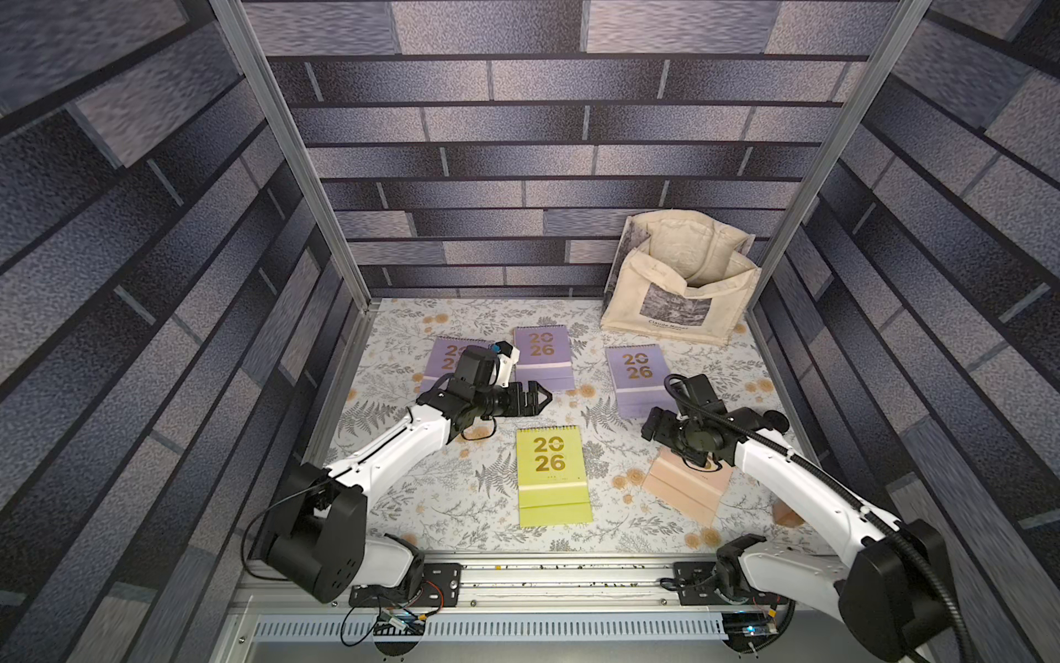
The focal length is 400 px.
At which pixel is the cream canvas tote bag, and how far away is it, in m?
(683, 273), 1.151 m
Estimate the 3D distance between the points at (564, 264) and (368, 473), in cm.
85.8
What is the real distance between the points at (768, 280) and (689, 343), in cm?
31.3
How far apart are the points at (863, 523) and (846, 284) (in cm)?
62.4
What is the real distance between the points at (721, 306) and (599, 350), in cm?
33.1
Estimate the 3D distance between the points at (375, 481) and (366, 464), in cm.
2.7
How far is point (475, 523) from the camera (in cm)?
83.0
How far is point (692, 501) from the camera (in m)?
0.855
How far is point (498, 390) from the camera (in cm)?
75.2
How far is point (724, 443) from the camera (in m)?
0.594
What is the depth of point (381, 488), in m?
0.487
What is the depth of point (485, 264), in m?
1.174
